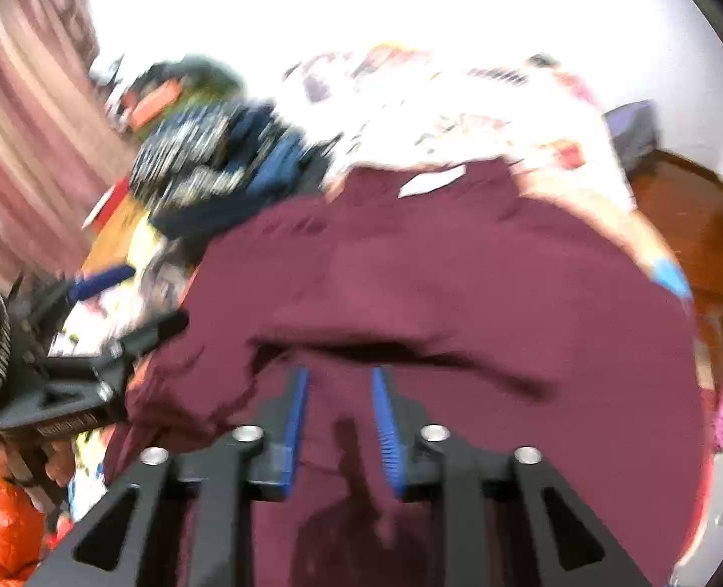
camera-to-spot at <582, 430> distance ... 0.123 m.
the spot at <136, 93> distance from lens ... 0.995 m.
nearest to cam (the spot at <564, 499>|the spot at <392, 432>) ... The spot at <564, 499>.
